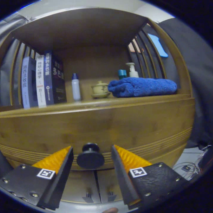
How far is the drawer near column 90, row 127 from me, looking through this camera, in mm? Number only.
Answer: 141
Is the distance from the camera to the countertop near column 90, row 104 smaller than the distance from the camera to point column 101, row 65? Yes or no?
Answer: yes
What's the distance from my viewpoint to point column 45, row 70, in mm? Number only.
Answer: 296
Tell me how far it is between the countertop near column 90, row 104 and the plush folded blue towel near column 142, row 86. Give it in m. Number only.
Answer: 0.128
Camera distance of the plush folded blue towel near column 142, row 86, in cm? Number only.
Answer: 20.3
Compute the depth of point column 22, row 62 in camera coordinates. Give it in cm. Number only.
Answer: 24.3
